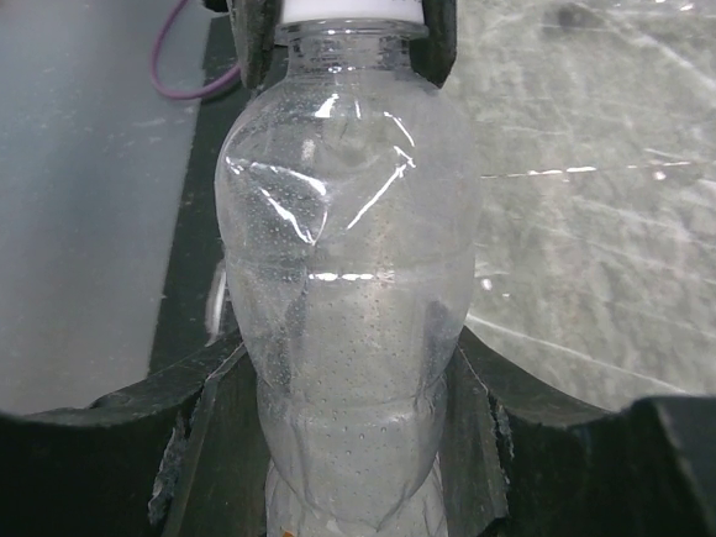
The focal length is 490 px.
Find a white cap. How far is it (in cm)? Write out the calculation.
Pixel: (379, 3)
Edge pixels: (282, 4), (421, 4)
Apparent size = 421 − 282 = 139 px
Physical size ≈ 2.6 cm
Depth = focal length × physical size ÷ apparent size = 490 × 2.6 ÷ 139 = 9.2 cm
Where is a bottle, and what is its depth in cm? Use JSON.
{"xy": [348, 172], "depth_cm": 8.3}
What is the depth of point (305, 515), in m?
0.10
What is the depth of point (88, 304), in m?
0.40
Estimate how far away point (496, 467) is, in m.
0.06
